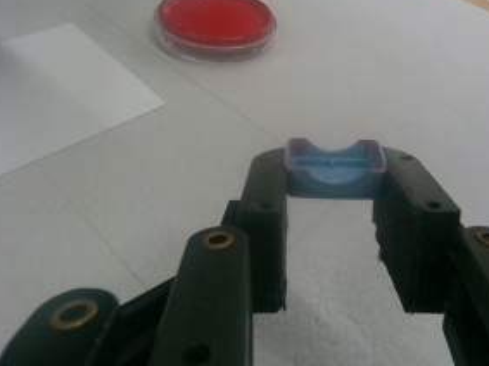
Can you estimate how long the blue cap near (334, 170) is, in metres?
Roughly 0.022 metres.

